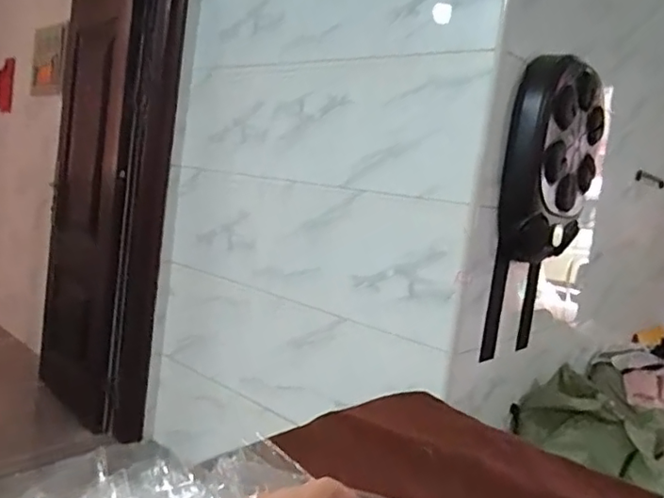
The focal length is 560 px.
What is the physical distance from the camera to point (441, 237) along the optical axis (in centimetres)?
155.8

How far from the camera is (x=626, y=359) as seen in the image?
232.5 centimetres

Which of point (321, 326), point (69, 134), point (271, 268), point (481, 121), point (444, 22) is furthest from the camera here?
point (69, 134)

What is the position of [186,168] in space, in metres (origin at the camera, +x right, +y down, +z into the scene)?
(-0.582, -0.322, 2.207)

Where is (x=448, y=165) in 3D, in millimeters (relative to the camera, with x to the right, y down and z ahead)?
(318, -230, 1556)

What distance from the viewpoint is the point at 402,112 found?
161.8cm

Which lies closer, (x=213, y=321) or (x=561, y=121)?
(x=561, y=121)

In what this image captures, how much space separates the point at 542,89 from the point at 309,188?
2.493 feet

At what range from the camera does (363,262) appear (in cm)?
172.1

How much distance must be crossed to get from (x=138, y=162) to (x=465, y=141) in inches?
60.01

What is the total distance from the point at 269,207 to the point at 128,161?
0.817m

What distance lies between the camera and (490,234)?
4.990ft

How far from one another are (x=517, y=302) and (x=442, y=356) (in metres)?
0.483

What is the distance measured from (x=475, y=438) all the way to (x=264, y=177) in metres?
1.297

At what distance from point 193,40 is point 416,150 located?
128.9cm

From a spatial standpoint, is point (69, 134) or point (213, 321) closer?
point (213, 321)

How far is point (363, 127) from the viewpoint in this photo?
1.699 metres

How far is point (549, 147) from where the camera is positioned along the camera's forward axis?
155.6 cm

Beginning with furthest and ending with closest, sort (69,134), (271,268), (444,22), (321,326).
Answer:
(69,134)
(271,268)
(321,326)
(444,22)

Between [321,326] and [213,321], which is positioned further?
[213,321]

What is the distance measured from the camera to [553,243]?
168.5cm

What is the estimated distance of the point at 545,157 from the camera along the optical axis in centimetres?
155.7

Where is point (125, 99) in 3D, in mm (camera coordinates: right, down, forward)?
(-861, -624, 2292)
